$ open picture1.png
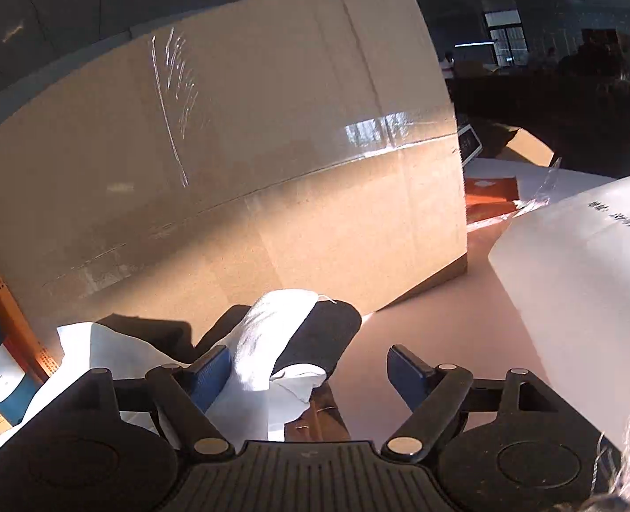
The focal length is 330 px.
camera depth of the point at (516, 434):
5.0 centimeters
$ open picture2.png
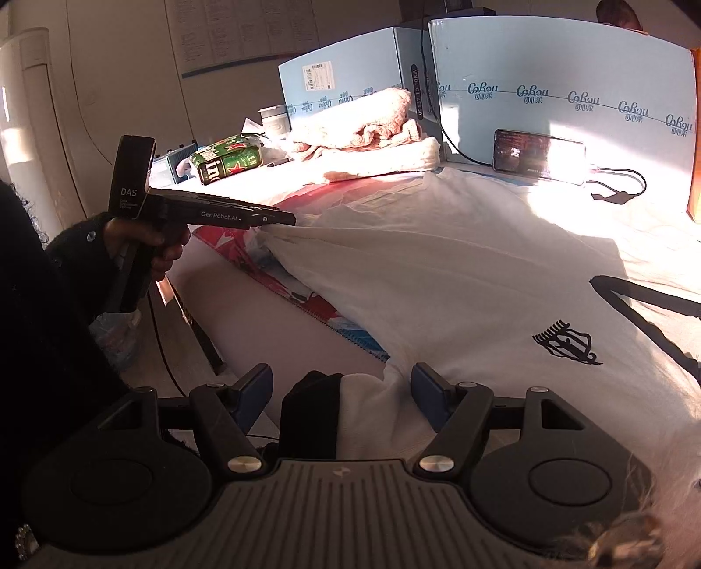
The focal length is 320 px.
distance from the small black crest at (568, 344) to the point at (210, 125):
234.3 centimeters
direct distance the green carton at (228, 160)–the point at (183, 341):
96.4 centimeters
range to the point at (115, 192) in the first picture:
18.3 centimeters
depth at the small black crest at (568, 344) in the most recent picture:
16.0 centimeters
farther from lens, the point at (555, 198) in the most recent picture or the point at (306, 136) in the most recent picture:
the point at (306, 136) in the most recent picture
